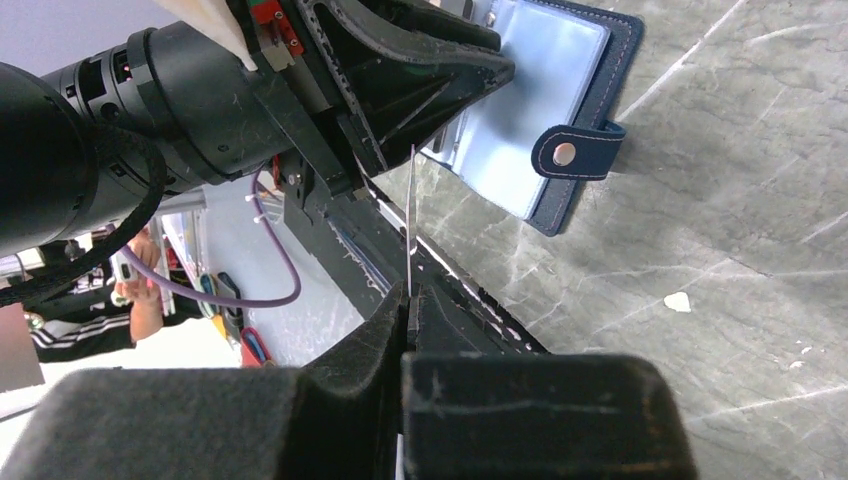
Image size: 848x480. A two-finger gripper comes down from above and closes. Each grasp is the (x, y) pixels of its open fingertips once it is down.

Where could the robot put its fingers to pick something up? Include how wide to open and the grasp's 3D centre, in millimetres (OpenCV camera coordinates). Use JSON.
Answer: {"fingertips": [[546, 119], [615, 182]], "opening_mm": 42, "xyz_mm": [62, -37, 180]}

